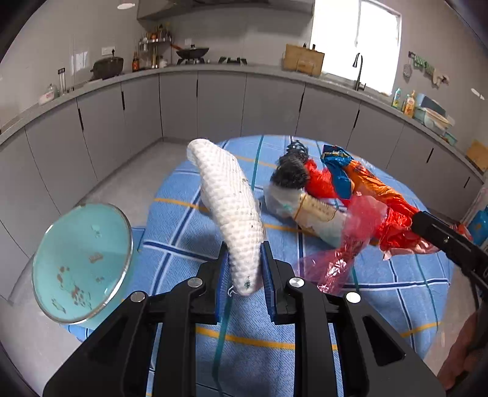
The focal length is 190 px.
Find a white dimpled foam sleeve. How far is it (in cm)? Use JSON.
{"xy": [227, 194], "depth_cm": 11.5}
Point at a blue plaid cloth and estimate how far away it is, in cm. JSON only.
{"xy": [251, 360], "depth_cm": 11.8}
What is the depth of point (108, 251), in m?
0.32
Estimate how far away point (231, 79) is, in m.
1.20
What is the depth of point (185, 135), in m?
1.63
